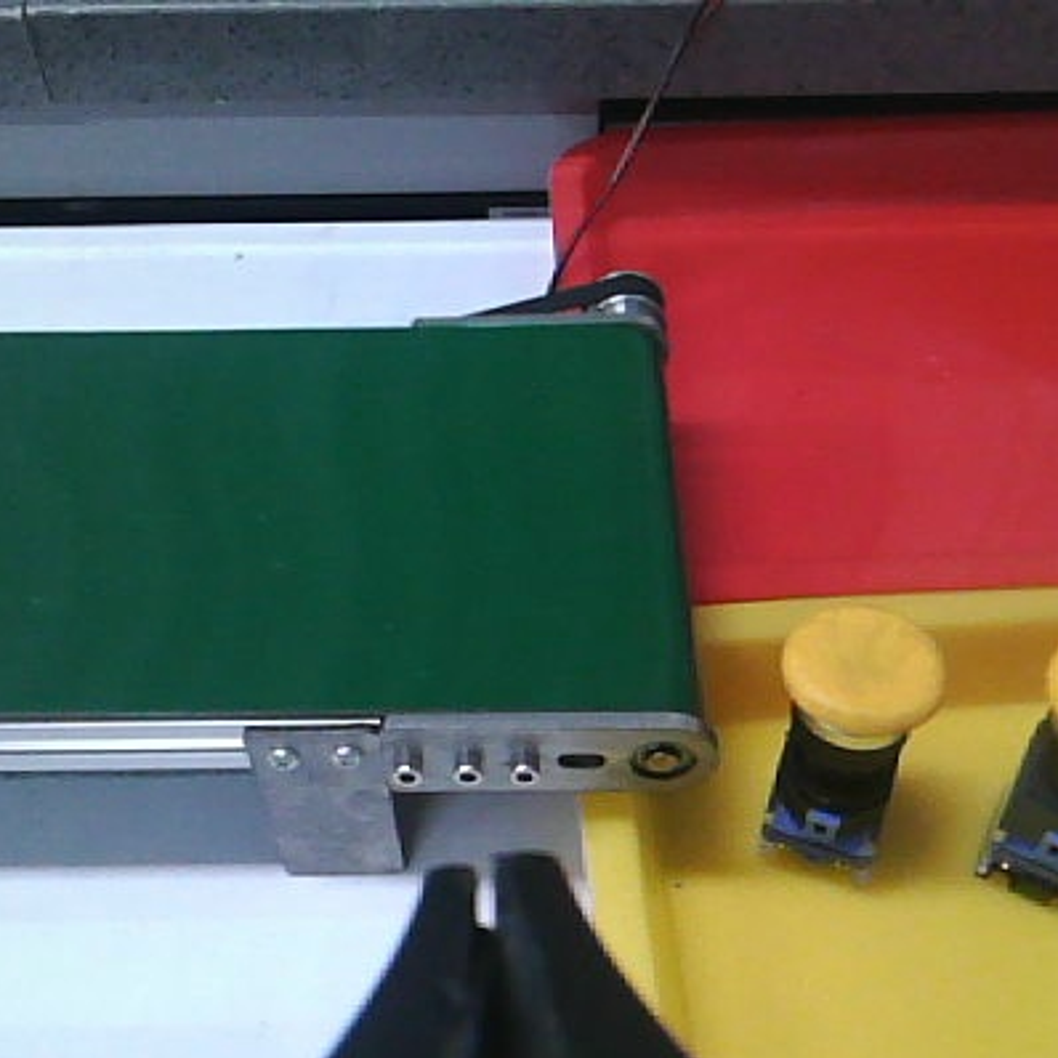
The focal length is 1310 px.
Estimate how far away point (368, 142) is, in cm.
54.9
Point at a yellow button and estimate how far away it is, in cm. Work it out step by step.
Location: (865, 671)
Edges: (782, 672), (942, 672)
Size in the image = 942 − 782 = 160 px
Real size ≈ 3.7 cm
Distance from the camera = focal length × real size / size in the image = 1310 × 3.7 / 160 = 30.3 cm
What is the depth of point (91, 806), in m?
0.384
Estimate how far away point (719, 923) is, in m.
0.351
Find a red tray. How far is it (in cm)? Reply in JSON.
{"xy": [987, 346], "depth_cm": 49.9}
